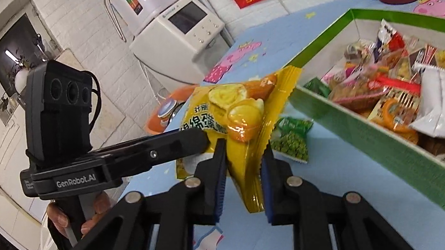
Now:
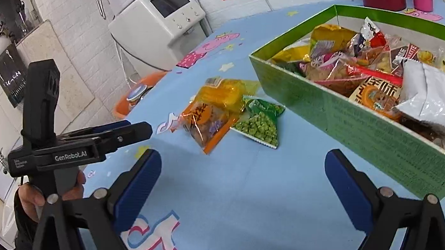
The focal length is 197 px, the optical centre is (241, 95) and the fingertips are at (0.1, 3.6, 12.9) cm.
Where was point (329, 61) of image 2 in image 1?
[351, 76]
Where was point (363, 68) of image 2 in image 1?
[384, 76]
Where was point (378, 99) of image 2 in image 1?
[398, 113]
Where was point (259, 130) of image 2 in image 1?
[290, 148]
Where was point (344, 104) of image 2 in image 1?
[365, 126]
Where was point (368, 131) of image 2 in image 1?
[388, 148]
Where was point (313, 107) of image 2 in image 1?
[338, 124]
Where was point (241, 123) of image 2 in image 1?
[274, 142]
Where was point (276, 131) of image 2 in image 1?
[307, 147]
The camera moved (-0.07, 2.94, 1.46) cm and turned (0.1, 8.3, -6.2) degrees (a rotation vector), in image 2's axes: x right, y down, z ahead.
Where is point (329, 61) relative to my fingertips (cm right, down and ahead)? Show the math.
Same point in image 1: (351, 76)
Lens distortion: too large to triangulate
Estimated depth ≈ 19.4 cm
Right of the camera ≈ 9.5 cm
Down from the camera ≈ -3.7 cm
From the fingertips = (right, down, depth) - fingertips = (9.5, -3.7, 19.4) - (0.1, 3.6, 12.9) = (9.4, -7.3, 6.5) cm
Between the fingers? no
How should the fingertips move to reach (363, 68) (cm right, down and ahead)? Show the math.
Same point in image 1: (384, 76)
Lens distortion: too large to triangulate
Estimated depth ≈ 19.7 cm
Right of the camera ≈ 14.3 cm
Down from the camera ≈ -3.2 cm
From the fingertips = (right, down, depth) - fingertips = (14.3, -3.2, 19.7) - (0.1, 3.6, 12.9) = (14.2, -6.8, 6.8) cm
Between the fingers? no
